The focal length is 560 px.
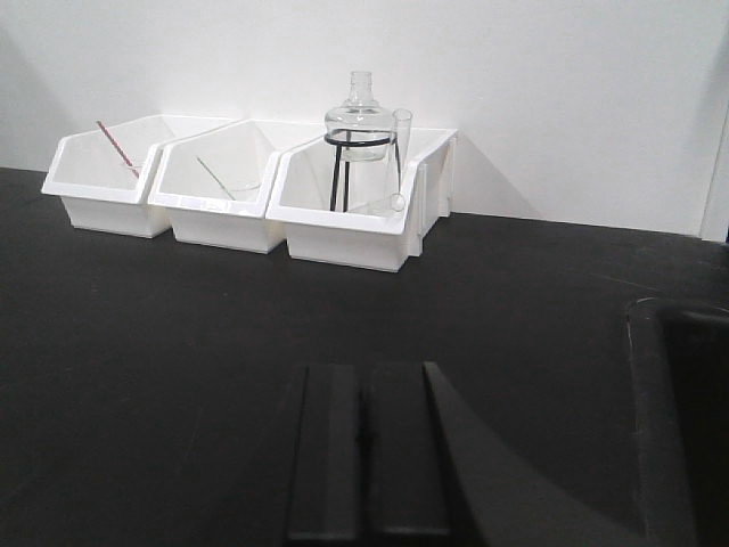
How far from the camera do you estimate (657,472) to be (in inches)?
13.16

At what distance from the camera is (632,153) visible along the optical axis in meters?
0.661

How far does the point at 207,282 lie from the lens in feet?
1.920

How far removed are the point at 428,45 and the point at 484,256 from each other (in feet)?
0.901

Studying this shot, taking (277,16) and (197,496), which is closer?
(197,496)

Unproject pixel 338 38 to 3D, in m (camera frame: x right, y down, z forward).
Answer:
(-0.033, -0.281, 0.729)

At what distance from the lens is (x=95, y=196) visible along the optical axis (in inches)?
26.82

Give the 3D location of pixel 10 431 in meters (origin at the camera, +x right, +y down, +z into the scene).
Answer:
(-0.239, 0.119, 0.383)

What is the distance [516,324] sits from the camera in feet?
1.624

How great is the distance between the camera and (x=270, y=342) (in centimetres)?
47.7

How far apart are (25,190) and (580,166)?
2.729 ft

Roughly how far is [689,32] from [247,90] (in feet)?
1.812

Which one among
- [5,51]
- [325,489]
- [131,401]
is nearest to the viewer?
[325,489]

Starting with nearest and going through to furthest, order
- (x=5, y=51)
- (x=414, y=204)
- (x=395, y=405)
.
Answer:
(x=395, y=405), (x=414, y=204), (x=5, y=51)

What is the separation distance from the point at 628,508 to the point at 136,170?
0.716 metres

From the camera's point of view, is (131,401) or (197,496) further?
(131,401)

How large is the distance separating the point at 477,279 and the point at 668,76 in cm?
31.1

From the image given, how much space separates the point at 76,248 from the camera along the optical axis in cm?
67.4

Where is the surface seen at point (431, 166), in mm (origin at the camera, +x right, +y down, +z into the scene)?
(75, -100, 633)

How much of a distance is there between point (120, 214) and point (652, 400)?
604 millimetres

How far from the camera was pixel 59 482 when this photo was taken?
0.340 metres

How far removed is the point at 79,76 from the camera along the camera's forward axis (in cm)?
90.4

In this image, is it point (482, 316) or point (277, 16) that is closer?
point (482, 316)
